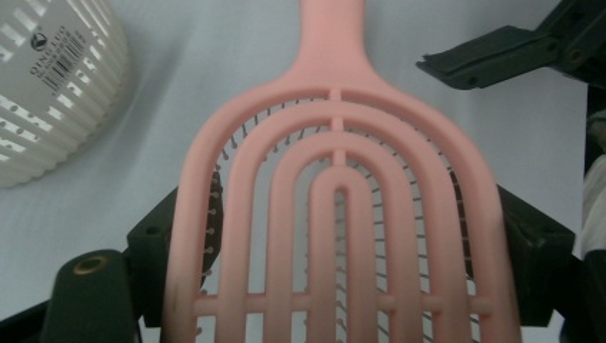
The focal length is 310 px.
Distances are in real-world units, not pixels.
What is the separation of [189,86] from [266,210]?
10.0 cm

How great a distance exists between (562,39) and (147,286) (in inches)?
6.13

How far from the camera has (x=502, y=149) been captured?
215 mm

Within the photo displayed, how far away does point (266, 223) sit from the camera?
0.187m

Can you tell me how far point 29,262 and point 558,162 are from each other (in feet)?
1.116

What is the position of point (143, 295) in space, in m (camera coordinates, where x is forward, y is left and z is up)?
(0.069, 0.036, -0.028)

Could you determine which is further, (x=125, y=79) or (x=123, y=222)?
(x=125, y=79)

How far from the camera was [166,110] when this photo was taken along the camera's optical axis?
0.203 metres

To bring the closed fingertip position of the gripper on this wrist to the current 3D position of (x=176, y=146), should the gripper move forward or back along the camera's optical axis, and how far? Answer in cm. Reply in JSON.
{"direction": "forward", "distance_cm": 8.3}

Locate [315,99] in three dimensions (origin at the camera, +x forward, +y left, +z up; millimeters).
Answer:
(82, -3, 19)

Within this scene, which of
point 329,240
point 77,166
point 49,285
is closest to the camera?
point 329,240

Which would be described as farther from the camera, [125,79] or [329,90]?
[125,79]

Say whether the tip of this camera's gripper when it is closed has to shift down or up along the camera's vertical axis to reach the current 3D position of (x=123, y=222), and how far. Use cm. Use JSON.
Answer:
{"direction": "down", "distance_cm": 2.2}

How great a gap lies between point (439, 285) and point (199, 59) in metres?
0.210

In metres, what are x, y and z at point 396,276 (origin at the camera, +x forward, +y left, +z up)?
(0.062, -0.019, -0.021)

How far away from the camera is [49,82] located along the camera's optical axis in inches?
5.75

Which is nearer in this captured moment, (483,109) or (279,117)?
(279,117)

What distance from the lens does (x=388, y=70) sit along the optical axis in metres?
0.225

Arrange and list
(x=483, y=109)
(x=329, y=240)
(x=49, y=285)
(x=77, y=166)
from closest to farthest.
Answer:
(x=329, y=240) → (x=49, y=285) → (x=77, y=166) → (x=483, y=109)

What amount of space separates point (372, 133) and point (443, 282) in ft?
0.120

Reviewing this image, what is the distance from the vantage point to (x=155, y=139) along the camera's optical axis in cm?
19.7

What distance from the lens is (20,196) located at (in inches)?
7.10

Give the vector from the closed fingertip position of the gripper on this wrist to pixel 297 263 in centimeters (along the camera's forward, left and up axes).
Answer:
(6.9, 1.3, -4.7)

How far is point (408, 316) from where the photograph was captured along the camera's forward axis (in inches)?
2.32

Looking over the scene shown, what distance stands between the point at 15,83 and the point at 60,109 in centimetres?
2.8

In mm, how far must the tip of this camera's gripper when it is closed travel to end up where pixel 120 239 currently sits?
135

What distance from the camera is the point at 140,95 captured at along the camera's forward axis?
0.672 feet
